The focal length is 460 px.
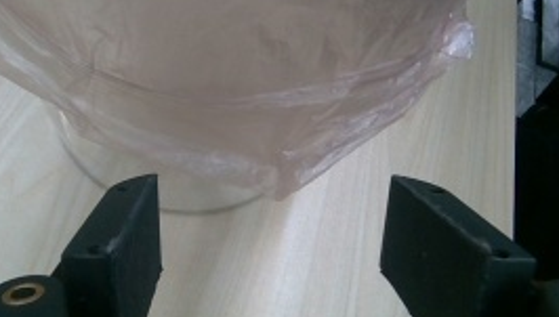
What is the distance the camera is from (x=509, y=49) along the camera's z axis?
12.65 inches

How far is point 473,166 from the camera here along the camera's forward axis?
271 mm

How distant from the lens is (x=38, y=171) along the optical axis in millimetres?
208

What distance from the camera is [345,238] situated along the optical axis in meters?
0.232

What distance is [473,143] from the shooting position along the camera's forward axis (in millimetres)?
279

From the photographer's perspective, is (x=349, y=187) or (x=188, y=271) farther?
(x=349, y=187)

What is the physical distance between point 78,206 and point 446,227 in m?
0.174

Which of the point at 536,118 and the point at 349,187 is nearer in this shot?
the point at 349,187

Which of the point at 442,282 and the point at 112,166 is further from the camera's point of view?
the point at 112,166

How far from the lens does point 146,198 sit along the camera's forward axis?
0.091 meters

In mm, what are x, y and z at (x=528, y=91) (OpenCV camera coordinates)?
(658, -177, 1290)

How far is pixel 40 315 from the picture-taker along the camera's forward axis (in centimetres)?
5.9

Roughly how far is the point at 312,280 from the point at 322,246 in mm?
18

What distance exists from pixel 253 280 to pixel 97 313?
14.7cm

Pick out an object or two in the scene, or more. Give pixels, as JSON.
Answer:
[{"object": "thin pink plastic bag", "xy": [206, 64]}]

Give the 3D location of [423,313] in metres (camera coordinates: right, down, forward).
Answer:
(0.028, 0.031, 0.092)

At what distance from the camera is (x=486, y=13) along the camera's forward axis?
0.332 meters
